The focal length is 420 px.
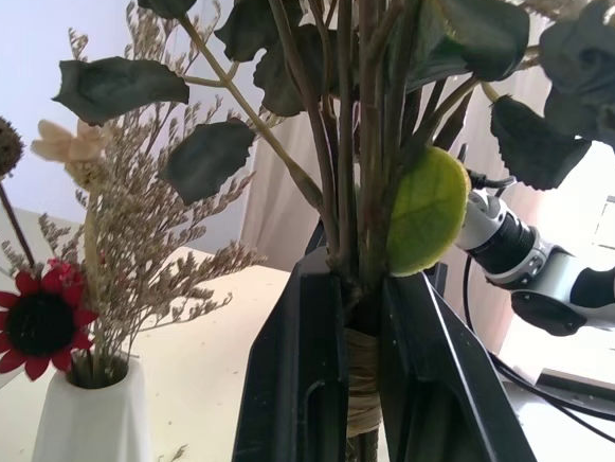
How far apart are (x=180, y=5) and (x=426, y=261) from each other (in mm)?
90

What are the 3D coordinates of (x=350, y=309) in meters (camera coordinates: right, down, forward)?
(0.008, 0.015, 0.079)

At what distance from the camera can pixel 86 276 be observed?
18.5cm

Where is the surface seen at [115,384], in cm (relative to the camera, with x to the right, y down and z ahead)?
(-10.0, 8.0, 21.7)

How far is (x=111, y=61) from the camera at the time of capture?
0.359 ft

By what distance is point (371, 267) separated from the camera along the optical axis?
7.8 centimetres

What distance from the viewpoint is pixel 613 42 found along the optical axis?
6.3cm

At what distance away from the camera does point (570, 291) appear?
0.369 m

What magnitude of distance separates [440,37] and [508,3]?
15 millimetres

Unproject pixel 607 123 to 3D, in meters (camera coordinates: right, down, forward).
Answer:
(0.054, -0.020, 0.075)

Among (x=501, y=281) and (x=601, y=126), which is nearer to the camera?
(x=601, y=126)

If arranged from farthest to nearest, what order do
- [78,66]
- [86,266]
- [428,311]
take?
[86,266]
[78,66]
[428,311]

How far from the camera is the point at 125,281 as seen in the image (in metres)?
0.191

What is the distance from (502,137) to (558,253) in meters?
0.354

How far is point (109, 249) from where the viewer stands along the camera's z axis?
18.3 cm

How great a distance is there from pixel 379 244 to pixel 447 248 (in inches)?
0.48

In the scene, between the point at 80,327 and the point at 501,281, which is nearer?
the point at 80,327

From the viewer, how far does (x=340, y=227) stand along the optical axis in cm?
7.9

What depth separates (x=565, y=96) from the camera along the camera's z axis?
75mm

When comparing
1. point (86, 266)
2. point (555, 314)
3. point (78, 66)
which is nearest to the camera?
point (78, 66)

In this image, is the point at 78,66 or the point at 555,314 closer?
the point at 78,66

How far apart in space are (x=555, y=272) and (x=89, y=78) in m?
0.397

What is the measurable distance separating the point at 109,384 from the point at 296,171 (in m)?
0.190
